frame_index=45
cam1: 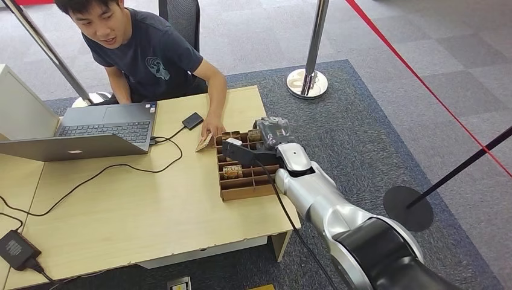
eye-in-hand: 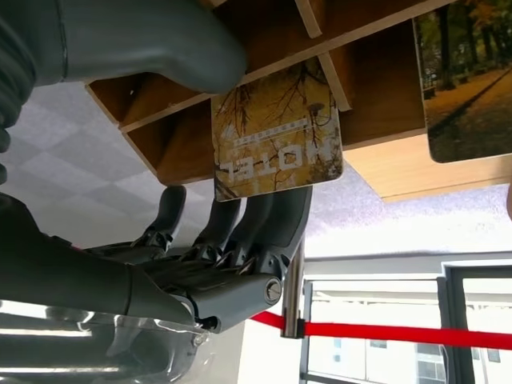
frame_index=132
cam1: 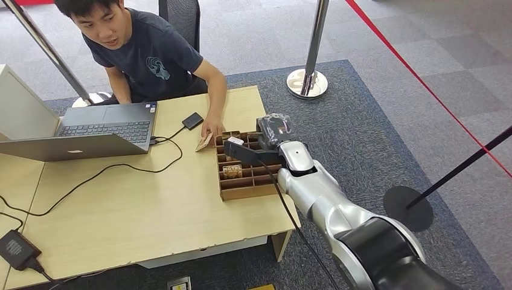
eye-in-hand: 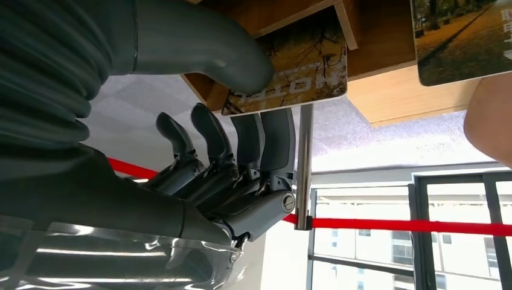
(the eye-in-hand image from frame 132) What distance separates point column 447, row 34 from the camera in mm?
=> 75 millimetres
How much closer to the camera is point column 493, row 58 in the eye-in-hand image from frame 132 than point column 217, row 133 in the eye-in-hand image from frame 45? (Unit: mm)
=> 50 millimetres
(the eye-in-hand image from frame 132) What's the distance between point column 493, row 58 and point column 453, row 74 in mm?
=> 9 millimetres
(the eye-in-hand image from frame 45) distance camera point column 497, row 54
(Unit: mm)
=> 77 millimetres
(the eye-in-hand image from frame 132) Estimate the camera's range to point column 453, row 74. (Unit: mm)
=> 72 millimetres
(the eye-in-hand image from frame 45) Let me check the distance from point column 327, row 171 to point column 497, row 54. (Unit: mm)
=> 43 millimetres
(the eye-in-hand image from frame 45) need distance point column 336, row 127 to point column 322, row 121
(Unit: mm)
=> 4 millimetres
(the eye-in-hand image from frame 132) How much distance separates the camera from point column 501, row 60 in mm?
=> 68 millimetres
